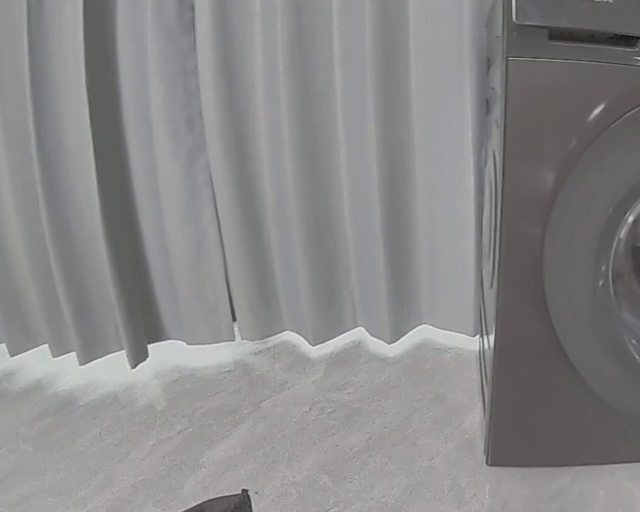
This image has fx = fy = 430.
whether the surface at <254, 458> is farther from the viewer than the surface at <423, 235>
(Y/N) N
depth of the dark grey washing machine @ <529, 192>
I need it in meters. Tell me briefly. About 0.528m.
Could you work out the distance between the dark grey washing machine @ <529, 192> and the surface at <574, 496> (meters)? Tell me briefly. Best guess: 0.565m.
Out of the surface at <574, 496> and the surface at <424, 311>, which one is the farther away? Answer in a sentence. I'd go with the surface at <424, 311>.
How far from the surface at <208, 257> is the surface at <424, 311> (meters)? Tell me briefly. 0.615m
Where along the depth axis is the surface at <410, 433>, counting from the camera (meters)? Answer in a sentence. It's 0.871m away.
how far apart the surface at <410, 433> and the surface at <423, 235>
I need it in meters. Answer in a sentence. It comes to 0.494m.
